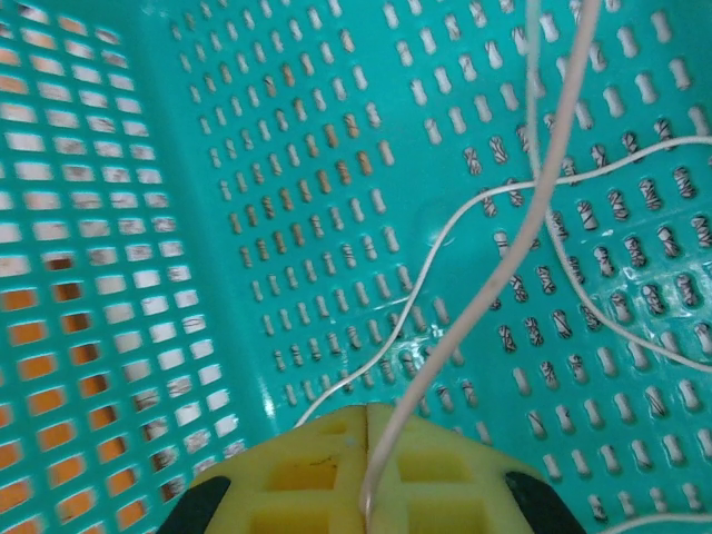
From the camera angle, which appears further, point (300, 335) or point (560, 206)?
point (300, 335)

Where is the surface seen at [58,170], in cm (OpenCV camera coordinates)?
(-10.5, -3.4, 14.9)

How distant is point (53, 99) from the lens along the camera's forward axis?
0.155 m

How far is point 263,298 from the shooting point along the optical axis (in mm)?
179

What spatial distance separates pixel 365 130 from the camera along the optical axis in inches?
6.27

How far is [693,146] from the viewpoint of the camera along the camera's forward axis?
12.4 centimetres

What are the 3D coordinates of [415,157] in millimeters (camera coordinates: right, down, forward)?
(20, -39, 153)

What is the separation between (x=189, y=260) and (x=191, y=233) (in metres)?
0.012

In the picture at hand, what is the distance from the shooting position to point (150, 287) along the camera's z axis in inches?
6.43

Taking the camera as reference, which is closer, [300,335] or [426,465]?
[426,465]

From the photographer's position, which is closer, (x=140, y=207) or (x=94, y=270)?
(x=94, y=270)

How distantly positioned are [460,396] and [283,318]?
0.075 m

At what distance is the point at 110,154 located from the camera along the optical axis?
16.6 cm

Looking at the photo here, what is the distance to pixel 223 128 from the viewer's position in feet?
0.594

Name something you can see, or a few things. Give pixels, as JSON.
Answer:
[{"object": "pale beige cable", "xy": [503, 284]}]

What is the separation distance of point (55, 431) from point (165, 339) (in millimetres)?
44

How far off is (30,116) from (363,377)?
149 mm

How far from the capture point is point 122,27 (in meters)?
0.184
